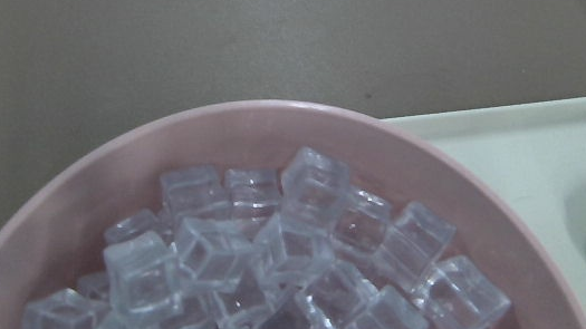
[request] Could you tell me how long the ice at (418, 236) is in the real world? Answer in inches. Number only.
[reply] 1.2
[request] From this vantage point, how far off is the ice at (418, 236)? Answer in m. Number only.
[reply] 0.199
